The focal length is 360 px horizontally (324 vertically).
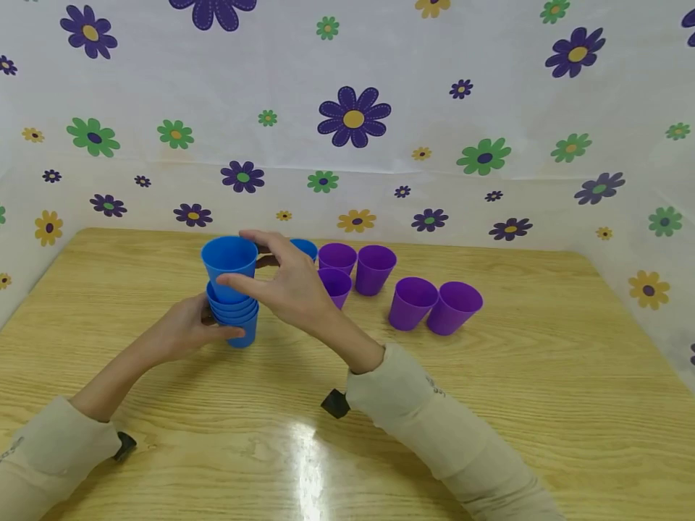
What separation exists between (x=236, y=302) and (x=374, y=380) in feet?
0.618

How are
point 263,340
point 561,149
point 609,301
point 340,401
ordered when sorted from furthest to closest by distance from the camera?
point 609,301
point 561,149
point 263,340
point 340,401

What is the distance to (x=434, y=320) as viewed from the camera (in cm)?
55.3

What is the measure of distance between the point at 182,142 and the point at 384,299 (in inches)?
16.59

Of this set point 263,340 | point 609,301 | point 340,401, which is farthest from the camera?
point 609,301

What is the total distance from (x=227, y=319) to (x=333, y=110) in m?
0.345

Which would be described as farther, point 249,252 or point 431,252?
point 431,252

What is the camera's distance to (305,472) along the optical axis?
1.323 ft

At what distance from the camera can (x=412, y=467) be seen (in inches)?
16.92

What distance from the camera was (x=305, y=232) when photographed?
684mm

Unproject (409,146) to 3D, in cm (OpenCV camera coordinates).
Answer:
(9.1, -18.8, 54.6)

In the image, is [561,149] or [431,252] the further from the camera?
[431,252]

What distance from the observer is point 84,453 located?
1.023 ft

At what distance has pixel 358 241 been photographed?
70.8 centimetres

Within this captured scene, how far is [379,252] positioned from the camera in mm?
579

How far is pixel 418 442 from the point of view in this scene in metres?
0.358

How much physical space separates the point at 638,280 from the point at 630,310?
6.3 centimetres

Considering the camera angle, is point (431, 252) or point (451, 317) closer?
point (451, 317)

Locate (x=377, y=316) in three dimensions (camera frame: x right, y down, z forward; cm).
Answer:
(4.6, 10.0, 58.5)

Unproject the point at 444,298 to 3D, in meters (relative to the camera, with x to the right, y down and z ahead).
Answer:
(0.135, 0.059, 0.526)

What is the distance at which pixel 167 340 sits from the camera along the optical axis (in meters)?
0.380

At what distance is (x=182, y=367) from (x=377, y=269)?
0.332 m

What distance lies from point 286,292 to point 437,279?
38.8 cm
